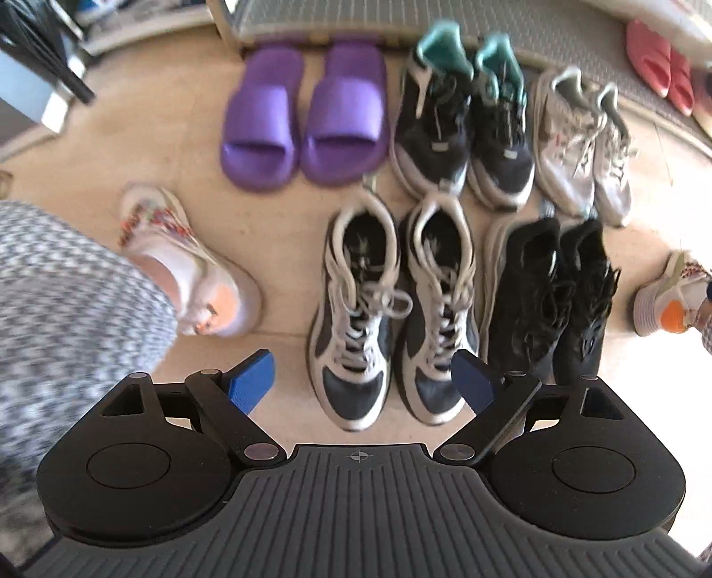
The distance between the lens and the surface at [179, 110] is 417 mm.
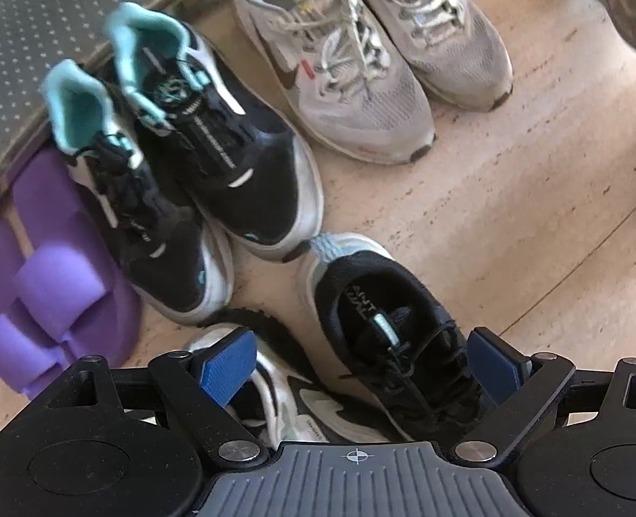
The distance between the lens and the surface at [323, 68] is 279 mm.
